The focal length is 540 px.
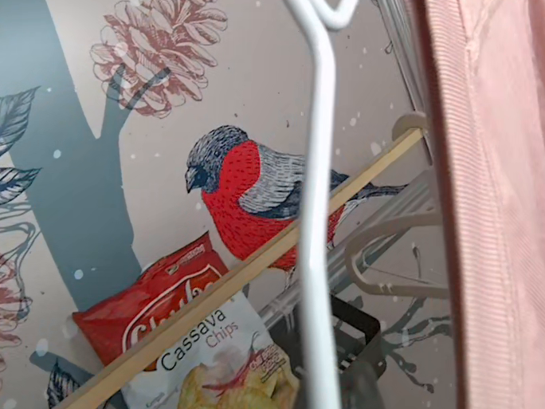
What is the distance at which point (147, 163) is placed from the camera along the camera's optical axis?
2.352 ft

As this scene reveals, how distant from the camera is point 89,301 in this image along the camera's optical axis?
26.91 inches

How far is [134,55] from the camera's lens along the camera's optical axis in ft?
2.297

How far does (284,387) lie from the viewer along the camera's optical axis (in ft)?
2.161

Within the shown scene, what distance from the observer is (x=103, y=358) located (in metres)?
0.649

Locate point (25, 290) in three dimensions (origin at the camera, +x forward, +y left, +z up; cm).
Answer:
(64.2, 26.3, -7.8)

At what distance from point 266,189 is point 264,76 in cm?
16.2

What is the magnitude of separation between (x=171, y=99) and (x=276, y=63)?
188mm

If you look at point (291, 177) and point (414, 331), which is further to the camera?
point (414, 331)

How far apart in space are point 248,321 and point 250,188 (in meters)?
0.193

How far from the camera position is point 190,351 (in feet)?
2.152

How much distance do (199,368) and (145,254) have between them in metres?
0.155

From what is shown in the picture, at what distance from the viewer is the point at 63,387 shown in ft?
2.194

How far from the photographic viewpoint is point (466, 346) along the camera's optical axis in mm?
130

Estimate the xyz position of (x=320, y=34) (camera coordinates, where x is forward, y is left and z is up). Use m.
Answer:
(0.092, -0.009, 0.028)
